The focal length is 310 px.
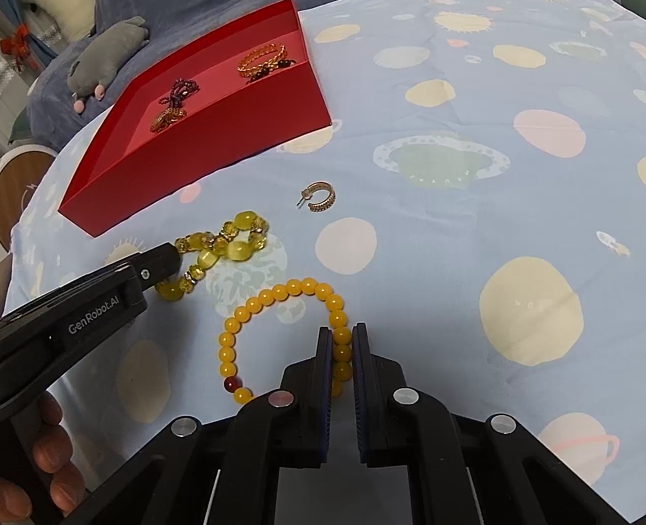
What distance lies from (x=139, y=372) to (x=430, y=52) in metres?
0.316

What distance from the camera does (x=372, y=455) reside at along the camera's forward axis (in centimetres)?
6.3

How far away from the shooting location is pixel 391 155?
0.165 metres

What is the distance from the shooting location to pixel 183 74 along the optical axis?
333 mm

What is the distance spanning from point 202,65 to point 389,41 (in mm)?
243

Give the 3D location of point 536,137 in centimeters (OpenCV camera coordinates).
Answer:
(12.2, -7.3, 14.1)

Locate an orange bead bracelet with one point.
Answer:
(260, 304)

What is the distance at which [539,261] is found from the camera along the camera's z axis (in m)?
0.113

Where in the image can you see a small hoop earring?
(319, 197)

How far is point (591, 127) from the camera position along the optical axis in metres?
0.131

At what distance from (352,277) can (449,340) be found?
0.050 metres

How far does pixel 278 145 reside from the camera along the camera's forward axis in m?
0.201

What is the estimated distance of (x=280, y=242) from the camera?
161 mm

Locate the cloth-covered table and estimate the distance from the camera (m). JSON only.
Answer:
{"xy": [493, 202], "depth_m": 0.132}

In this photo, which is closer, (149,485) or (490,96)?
(149,485)

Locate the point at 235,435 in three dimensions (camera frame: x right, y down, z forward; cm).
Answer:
(-2.1, 4.0, 6.3)

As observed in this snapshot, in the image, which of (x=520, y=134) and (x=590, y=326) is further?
(x=520, y=134)

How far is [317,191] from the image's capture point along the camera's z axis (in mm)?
169

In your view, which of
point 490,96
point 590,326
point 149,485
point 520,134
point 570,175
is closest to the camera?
point 149,485

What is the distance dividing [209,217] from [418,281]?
5.25 inches
